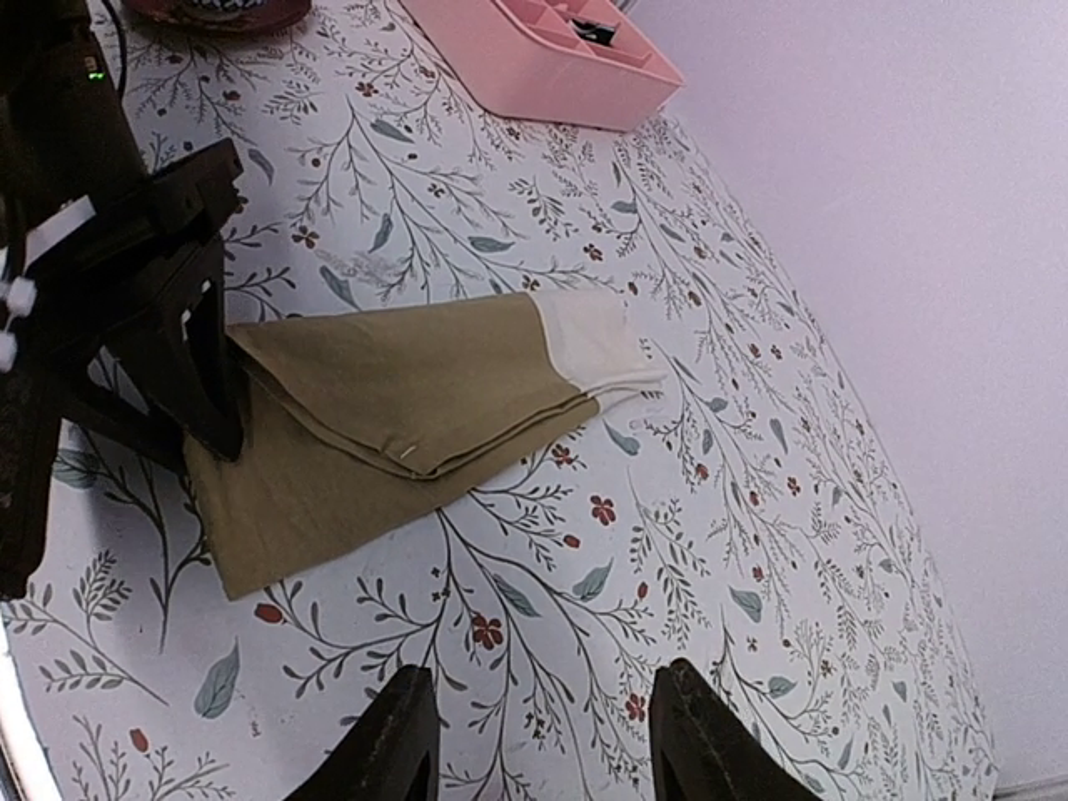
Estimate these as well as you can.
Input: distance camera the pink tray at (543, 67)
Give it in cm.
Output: 38.4 centimetres from the camera.
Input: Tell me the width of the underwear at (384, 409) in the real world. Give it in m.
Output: Probably around 0.093 metres.
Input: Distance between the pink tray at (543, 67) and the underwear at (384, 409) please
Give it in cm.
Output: Close to 30.2 centimetres.
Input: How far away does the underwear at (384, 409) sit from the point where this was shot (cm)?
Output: Its depth is about 24.0 centimetres.
